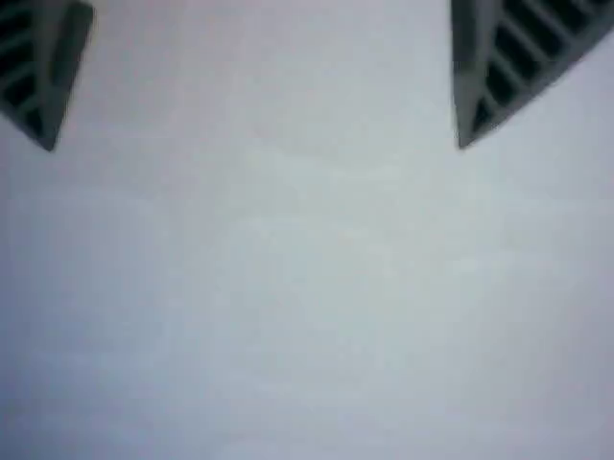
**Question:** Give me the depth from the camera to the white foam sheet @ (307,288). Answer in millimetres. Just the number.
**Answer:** 273

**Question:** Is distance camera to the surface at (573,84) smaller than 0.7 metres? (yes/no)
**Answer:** yes

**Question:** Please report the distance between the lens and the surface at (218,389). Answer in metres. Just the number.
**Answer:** 0.263

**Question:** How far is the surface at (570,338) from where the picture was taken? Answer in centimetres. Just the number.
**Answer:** 28.2

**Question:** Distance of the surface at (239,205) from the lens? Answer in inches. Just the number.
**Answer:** 10.7

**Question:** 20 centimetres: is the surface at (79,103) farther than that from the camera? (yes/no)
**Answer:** yes

